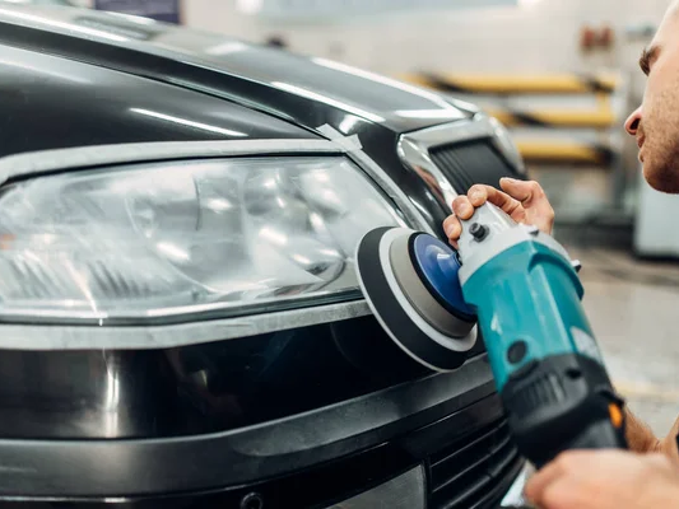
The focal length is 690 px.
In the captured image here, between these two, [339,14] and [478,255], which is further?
[339,14]

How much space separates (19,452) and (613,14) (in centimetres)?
528

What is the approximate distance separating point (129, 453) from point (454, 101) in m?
1.06

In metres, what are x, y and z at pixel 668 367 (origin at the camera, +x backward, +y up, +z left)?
(-2.64, -0.43, -1.26)

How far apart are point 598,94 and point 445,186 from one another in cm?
423

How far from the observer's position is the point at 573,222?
5187mm

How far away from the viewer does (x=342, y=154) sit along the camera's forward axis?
3.44 feet

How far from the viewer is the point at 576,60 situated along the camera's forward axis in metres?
5.21

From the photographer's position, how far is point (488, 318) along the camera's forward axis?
2.69 feet

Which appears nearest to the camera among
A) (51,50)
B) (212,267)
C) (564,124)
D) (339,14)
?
(212,267)

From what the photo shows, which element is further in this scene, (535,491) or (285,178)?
(285,178)

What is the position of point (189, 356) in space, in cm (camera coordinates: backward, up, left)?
(-78, -12, 17)

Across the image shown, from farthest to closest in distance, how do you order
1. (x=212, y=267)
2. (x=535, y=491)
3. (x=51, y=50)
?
(x=51, y=50) > (x=212, y=267) > (x=535, y=491)

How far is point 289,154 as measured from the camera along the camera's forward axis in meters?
0.99

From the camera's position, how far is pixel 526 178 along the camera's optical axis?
1.51 m

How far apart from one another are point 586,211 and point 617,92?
35.4 inches

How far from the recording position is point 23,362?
0.75m

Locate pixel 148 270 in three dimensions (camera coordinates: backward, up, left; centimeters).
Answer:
(-82, -2, 22)

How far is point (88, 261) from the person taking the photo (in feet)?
2.64

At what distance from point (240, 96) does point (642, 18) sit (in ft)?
15.7

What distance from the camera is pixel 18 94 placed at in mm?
886

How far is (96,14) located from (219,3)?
5392 mm

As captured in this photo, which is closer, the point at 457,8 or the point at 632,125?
the point at 632,125
